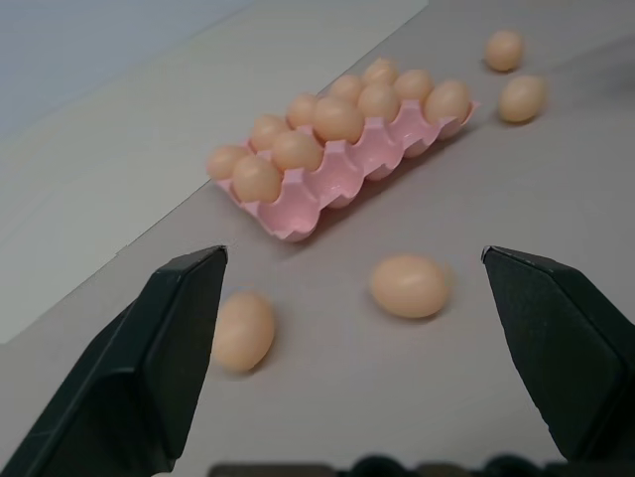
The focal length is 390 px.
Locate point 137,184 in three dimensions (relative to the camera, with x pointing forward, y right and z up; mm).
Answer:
(419, -193, 60)

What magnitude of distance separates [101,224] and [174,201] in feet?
0.243

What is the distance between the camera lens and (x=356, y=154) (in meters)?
0.342

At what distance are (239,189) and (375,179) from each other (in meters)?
0.114

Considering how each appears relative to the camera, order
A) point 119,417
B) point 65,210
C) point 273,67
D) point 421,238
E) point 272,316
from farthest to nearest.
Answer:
point 273,67
point 65,210
point 421,238
point 272,316
point 119,417

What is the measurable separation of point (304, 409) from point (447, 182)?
0.711 ft

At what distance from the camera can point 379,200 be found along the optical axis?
13.00 inches

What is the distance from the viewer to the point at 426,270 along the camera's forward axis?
232 mm

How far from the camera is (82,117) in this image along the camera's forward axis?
0.585m

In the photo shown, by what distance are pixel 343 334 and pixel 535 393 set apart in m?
0.170

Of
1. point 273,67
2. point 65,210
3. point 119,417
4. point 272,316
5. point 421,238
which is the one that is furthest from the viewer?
point 273,67

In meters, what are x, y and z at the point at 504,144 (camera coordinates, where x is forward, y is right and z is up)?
(0.350, 0.169, 0.086)

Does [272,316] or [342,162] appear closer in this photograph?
[272,316]

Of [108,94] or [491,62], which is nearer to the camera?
[491,62]

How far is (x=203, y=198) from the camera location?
37.7 centimetres

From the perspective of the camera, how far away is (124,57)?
0.659 meters

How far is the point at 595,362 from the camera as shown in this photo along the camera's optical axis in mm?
63

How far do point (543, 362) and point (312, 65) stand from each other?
0.548 meters

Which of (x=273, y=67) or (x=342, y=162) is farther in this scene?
(x=273, y=67)

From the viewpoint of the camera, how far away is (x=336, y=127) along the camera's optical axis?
0.343m

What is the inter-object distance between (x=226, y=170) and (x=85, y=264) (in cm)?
15.0

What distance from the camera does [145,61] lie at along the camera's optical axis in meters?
0.690

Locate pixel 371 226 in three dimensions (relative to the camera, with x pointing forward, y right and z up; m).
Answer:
(0.310, 0.043, 0.011)
